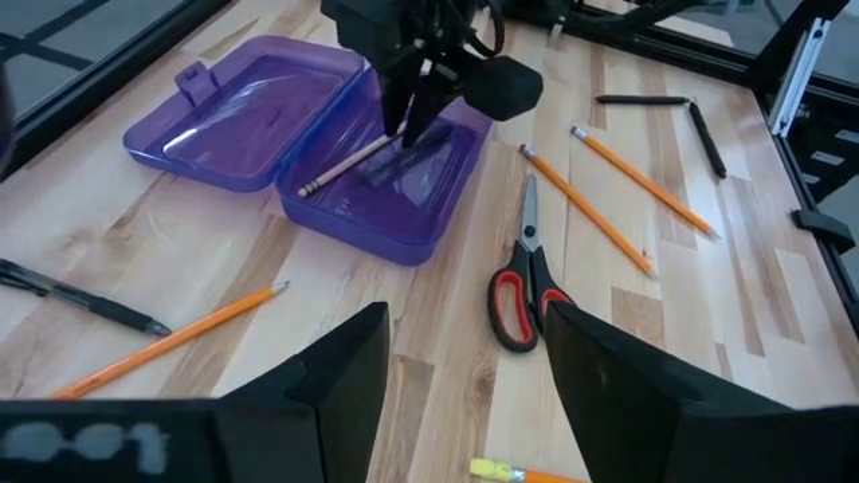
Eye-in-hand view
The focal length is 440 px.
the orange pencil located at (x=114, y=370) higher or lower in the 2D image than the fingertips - lower
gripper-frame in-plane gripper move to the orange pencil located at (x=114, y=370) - 20 centimetres left and 11 centimetres down
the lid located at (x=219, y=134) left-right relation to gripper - left
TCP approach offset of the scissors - 24 centimetres
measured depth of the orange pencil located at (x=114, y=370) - 26 centimetres
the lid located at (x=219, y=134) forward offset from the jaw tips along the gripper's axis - 31 centimetres
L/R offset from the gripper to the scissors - 7 centimetres right
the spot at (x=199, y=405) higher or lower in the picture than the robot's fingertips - lower
